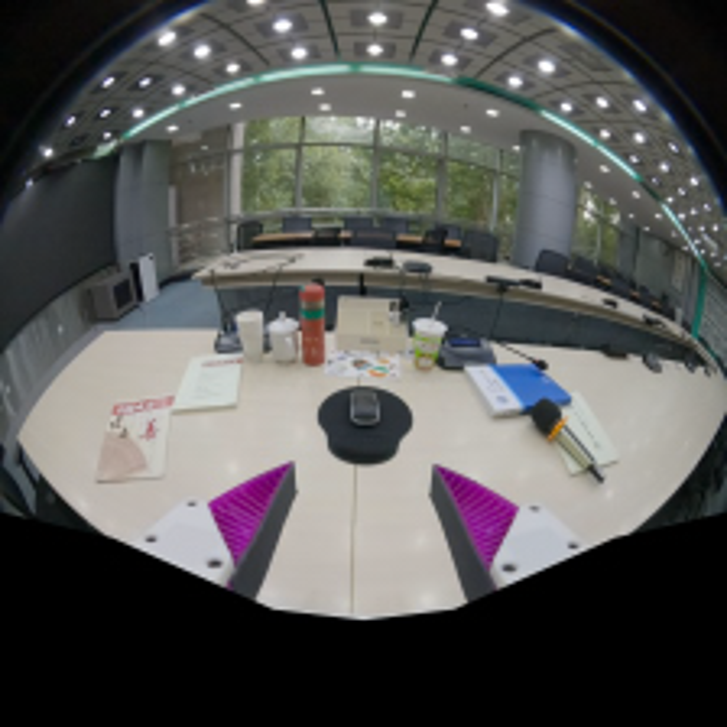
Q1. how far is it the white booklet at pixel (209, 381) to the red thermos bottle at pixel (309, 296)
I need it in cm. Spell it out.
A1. thirty-six centimetres

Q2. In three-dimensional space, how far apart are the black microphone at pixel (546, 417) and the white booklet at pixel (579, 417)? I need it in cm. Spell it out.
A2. eighteen centimetres

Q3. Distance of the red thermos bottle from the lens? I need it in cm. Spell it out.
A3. seventy centimetres

